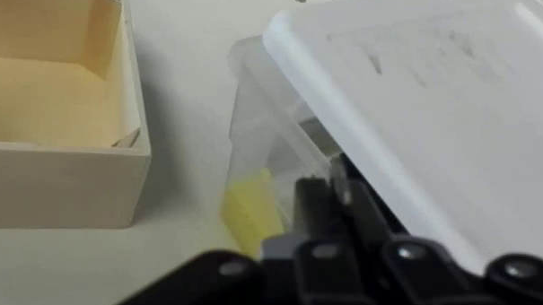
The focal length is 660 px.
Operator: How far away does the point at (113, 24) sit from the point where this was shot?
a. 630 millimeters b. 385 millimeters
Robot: b. 385 millimeters
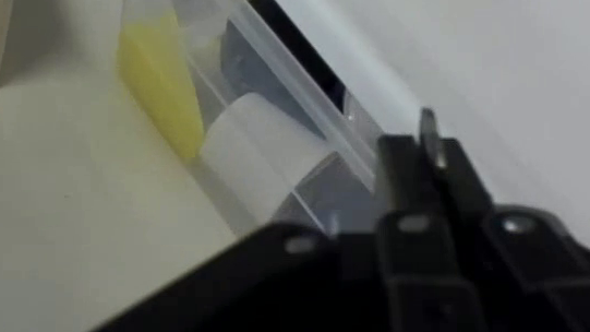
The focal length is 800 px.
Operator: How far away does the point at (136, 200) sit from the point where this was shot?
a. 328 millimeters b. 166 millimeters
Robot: a. 328 millimeters
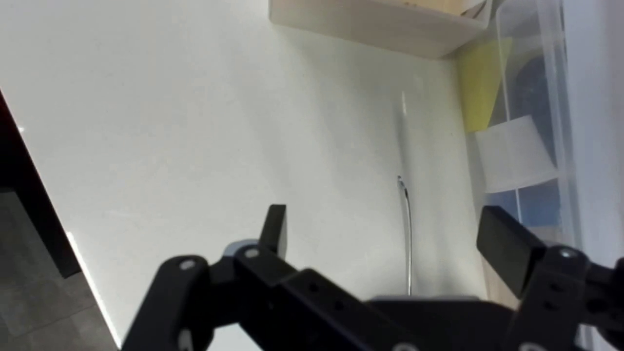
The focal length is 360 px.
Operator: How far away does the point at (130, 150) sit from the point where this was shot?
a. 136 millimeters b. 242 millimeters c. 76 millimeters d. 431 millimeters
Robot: b. 242 millimeters
